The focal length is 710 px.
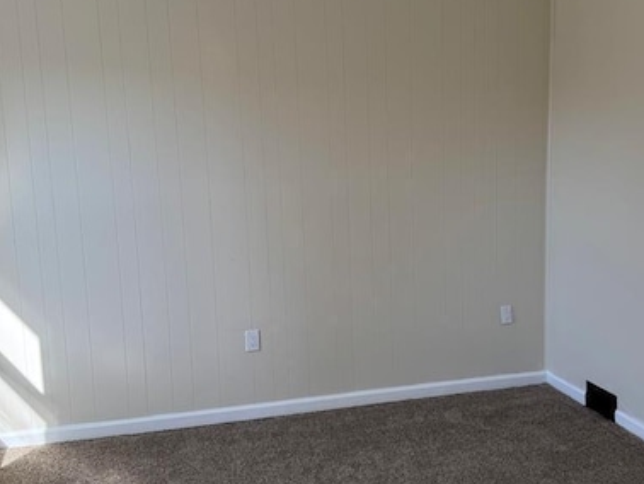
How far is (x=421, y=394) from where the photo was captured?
3998 mm

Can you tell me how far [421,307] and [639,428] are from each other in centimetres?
125

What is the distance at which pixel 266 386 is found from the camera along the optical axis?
12.5ft

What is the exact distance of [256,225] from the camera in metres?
3.67

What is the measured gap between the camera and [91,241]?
351 cm

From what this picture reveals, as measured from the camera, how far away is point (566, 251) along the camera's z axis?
390 centimetres

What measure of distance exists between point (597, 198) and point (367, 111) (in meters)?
1.26

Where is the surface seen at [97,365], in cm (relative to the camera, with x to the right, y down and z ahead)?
(-113, 63, 361)

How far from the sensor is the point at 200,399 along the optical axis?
12.3 ft

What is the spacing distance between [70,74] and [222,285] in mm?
1256

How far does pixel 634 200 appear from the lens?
332 cm

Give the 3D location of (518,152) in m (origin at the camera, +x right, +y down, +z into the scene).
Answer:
(1.10, -0.50, 3.95)

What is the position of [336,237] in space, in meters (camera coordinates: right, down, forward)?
(0.08, -0.02, 3.78)

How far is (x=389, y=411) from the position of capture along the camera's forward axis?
12.5 ft

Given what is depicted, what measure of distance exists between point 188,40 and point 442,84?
1.34 metres

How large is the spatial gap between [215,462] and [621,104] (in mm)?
2555

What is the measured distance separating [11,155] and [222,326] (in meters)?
1.31

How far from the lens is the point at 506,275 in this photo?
4.04 meters

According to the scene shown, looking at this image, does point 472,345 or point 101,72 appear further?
point 472,345
